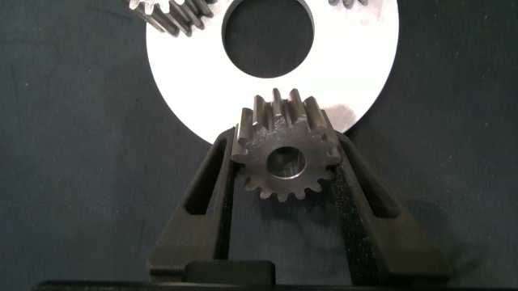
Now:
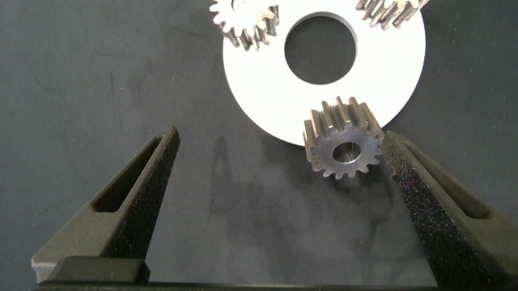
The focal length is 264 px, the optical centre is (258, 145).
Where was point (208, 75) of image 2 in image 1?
[132, 66]
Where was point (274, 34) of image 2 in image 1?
[210, 14]
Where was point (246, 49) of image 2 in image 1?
[174, 35]
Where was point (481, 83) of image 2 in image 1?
[469, 69]
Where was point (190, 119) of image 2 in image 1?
[112, 121]
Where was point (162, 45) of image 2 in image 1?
[74, 29]
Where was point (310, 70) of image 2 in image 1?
[256, 59]
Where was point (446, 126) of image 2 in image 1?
[427, 124]
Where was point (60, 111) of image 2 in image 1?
out of view
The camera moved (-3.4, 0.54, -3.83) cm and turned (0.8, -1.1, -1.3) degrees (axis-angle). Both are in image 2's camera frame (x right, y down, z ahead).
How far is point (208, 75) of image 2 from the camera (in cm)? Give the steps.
In image 1: (132, 66)
Lens distortion: small
Without the rotation = (132, 66) rotated by (-0.8, 1.1, 1.3) degrees = (140, 68)
Shift in x = 140 - 208 = -68 px
Pixels from centre = 140 - 258 = -118 px
Depth = (focal length * move right - pixels from centre * move ahead) / shift = (264 * (-3.4) - (-118) * (-3.83)) / (-68) = (-897.6 - 451.94) / (-68) = -1349.54 / (-68) = 19.8 cm
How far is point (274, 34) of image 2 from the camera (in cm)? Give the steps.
In image 1: (210, 14)
Lens distortion: small
Without the rotation = (210, 14) rotated by (-0.8, 1.1, 1.3) degrees = (218, 18)
Shift in x = 218 - 274 = -56 px
Pixels from centre = 218 - 258 = -40 px
Depth = (focal length * move right - pixels from centre * move ahead) / shift = (264 * (-3.4) - (-40) * (-3.83)) / (-56) = (-897.6 - 153.2) / (-56) = -1050.8 / (-56) = 18.8 cm
